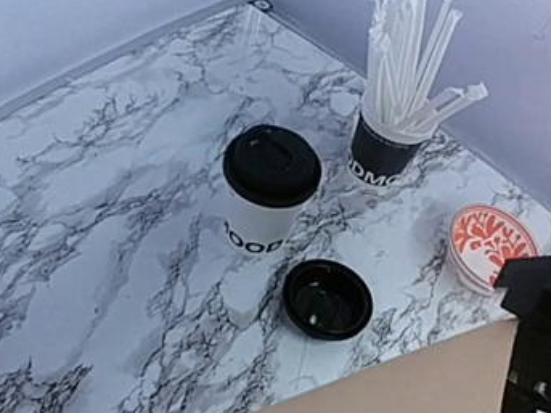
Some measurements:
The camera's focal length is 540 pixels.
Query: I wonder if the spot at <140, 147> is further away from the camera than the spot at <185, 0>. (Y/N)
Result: N
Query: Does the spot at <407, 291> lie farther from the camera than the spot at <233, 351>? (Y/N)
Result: Y
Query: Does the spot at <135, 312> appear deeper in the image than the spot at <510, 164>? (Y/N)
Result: N
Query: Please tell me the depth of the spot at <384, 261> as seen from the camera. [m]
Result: 0.582
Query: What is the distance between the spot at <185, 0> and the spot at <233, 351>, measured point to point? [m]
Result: 0.551
